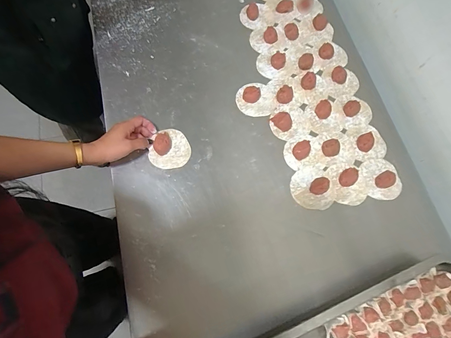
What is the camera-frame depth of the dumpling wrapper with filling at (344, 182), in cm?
57.3
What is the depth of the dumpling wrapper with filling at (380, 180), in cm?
57.8
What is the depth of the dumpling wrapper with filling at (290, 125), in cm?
61.5
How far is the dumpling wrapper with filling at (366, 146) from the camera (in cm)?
60.7
